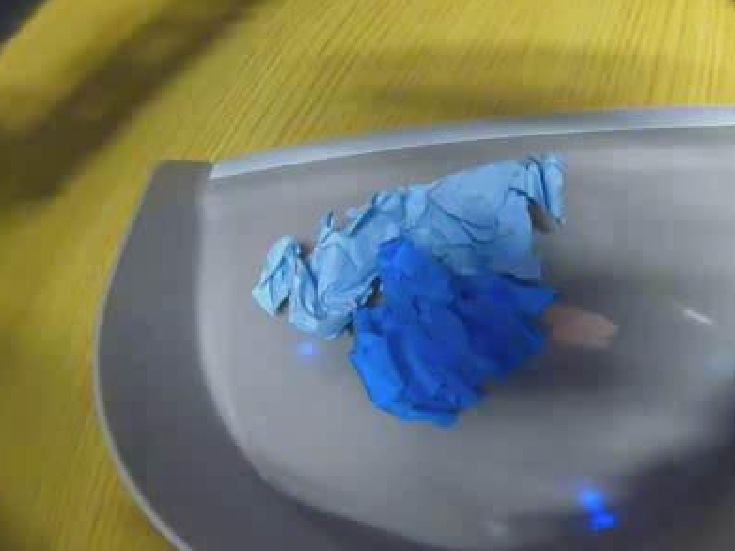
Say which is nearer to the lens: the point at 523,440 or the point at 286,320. the point at 523,440
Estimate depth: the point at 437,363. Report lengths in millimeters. around 162 millimeters
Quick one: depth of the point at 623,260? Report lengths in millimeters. around 161 millimeters
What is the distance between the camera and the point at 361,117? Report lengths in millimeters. around 234 millimeters
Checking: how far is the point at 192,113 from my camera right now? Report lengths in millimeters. around 272 millimeters
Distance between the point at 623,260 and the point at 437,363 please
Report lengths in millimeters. around 63 millimeters
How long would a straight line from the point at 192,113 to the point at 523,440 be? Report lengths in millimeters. around 223 millimeters
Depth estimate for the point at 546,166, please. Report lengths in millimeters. around 171 millimeters
